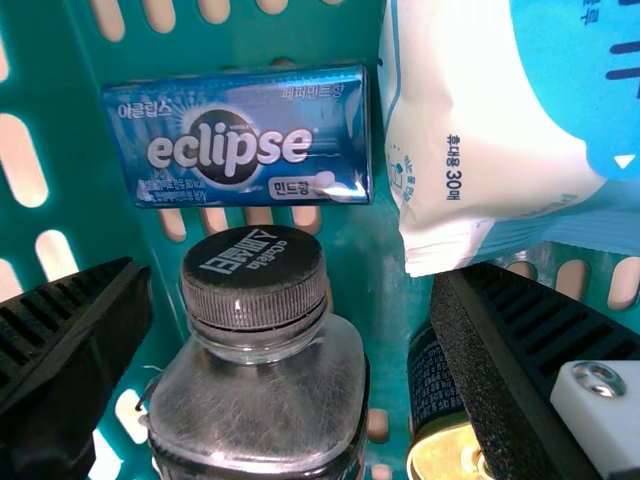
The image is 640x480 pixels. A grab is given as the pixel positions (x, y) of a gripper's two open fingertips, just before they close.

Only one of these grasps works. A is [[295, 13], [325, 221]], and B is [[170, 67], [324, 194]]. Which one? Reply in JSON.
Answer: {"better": "A", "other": "too_narrow"}

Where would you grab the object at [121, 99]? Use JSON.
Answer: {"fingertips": [[233, 25], [263, 222]]}

